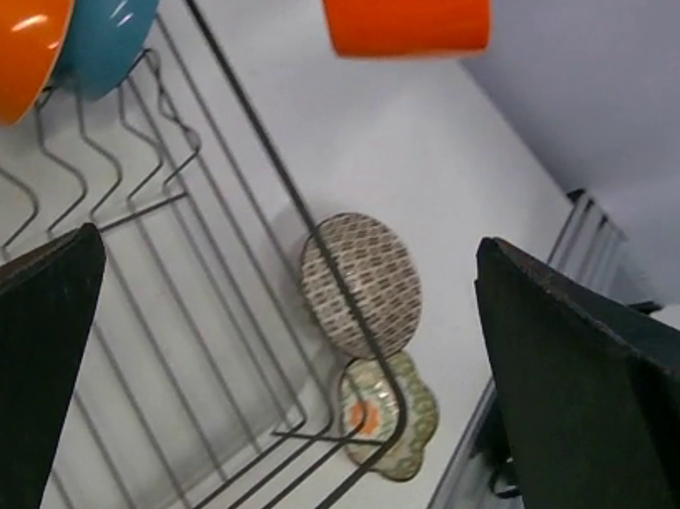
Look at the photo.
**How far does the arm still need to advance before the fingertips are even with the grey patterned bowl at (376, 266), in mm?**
209

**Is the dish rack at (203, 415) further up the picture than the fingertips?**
no

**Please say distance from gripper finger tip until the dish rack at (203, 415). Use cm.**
35.1

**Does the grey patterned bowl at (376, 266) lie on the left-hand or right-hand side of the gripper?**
right

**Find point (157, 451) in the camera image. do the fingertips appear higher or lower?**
higher

